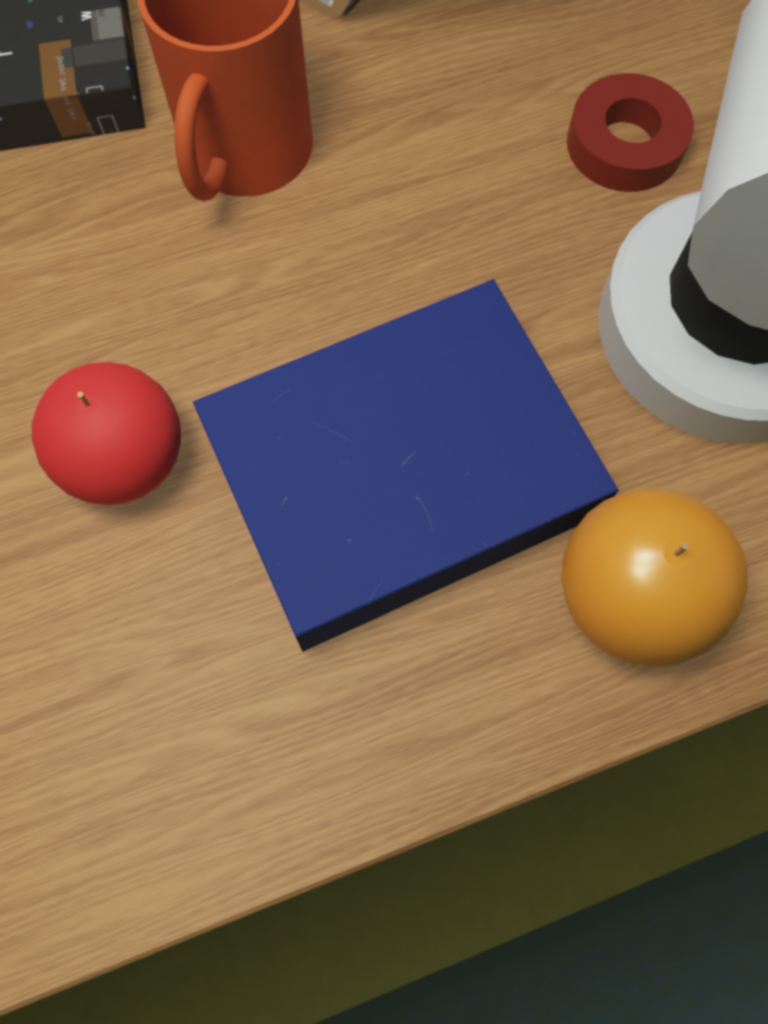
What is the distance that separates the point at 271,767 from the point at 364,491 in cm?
13.3

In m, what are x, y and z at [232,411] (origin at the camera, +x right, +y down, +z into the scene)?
(-0.072, -0.048, 0.425)

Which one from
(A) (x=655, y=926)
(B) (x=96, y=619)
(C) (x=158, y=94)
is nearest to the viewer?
(B) (x=96, y=619)

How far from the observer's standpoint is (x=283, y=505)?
1.344ft

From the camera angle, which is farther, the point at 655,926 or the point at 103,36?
the point at 655,926

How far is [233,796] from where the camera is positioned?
0.403 metres

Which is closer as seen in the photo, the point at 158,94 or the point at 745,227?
the point at 745,227

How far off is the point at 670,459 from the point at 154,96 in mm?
371

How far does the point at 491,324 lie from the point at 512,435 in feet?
0.199

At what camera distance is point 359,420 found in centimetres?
42.4

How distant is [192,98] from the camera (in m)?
0.424

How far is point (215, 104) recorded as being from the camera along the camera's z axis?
1.466 feet

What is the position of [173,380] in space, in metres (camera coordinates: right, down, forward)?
(-0.112, -0.070, 0.473)

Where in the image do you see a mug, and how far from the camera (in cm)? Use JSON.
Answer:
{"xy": [233, 91], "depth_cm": 43.9}

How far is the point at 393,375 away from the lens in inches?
17.00

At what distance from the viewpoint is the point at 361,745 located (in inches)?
16.16

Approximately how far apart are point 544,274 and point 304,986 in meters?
0.830

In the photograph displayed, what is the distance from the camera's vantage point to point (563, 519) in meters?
0.416

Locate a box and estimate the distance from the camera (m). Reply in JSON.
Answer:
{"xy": [402, 461], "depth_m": 0.417}
